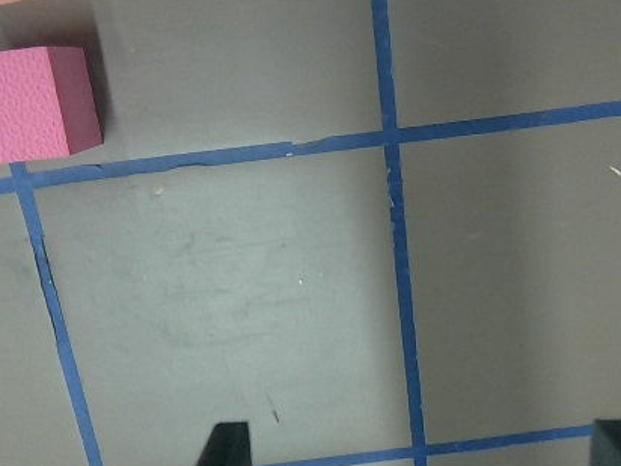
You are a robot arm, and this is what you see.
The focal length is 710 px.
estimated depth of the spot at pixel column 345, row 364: 50.2 cm
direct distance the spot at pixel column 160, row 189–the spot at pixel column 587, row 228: 28.7 cm
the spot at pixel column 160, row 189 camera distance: 47.4 cm
